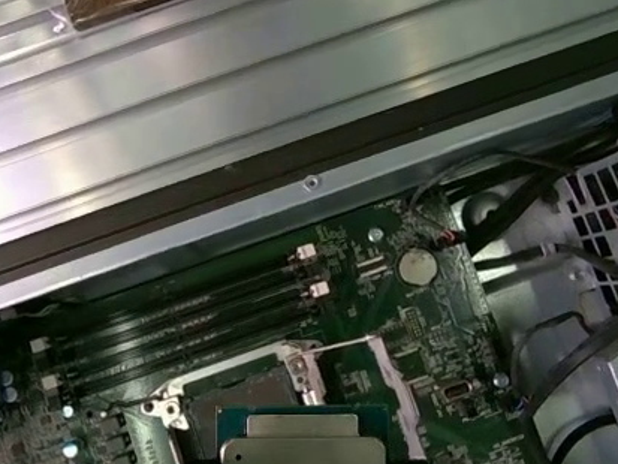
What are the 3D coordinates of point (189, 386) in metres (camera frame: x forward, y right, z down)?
(0.312, -0.064, 0.083)

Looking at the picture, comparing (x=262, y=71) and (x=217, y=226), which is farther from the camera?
(x=262, y=71)

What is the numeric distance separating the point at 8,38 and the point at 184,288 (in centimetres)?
20.2

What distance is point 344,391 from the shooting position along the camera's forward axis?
1.040ft

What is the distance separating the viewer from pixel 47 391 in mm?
294

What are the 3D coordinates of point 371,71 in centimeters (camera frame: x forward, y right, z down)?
(36.4, 3.8, -9.8)

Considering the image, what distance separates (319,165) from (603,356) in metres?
0.152

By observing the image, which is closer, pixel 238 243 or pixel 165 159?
pixel 238 243

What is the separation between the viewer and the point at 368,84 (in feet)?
1.189

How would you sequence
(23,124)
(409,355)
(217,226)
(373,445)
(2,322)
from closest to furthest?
(373,445) < (217,226) < (2,322) < (409,355) < (23,124)

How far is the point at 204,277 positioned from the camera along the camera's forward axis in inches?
12.56

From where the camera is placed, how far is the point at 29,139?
0.352 metres

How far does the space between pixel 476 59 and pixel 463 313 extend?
0.155 meters

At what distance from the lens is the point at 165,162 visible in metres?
0.354

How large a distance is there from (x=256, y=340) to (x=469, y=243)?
0.431 feet

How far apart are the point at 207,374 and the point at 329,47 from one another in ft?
0.682

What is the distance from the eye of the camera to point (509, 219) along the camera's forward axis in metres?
0.341

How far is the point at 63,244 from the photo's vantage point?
172 millimetres

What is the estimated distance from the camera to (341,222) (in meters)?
0.329

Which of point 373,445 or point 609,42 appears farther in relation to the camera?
point 609,42

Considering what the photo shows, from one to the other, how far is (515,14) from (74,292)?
0.308 m

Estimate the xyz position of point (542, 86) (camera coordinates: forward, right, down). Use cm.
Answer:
(18.6, 7.1, -4.4)

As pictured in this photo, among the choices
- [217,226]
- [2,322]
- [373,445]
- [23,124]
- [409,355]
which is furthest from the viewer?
[23,124]
